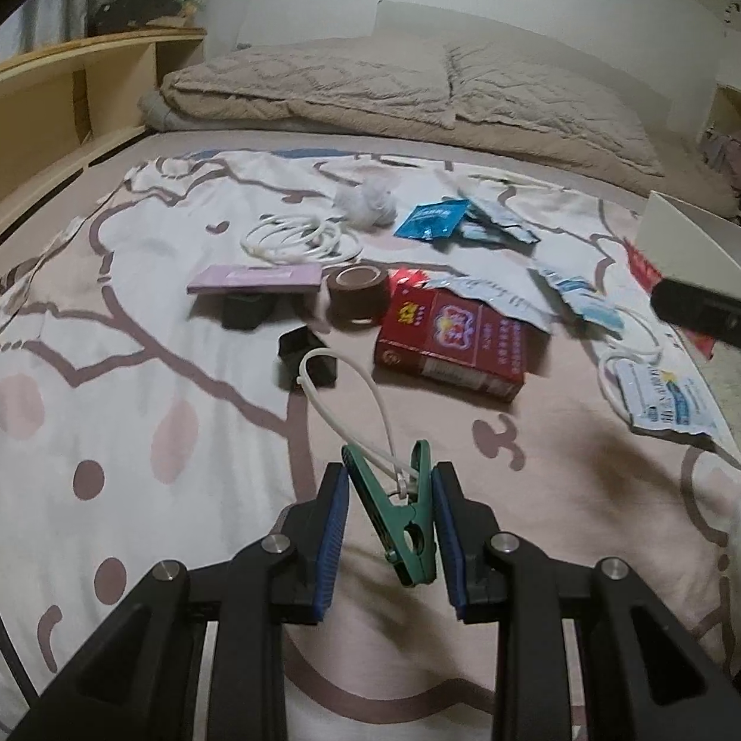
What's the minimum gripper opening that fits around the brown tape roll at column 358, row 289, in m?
0.039
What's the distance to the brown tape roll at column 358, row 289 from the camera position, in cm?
22.6
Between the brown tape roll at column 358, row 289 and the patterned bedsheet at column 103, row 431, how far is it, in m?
0.177
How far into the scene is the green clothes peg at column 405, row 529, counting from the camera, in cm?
10.6
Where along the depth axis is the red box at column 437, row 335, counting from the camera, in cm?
20.9
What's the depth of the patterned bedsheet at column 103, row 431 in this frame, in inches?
6.2
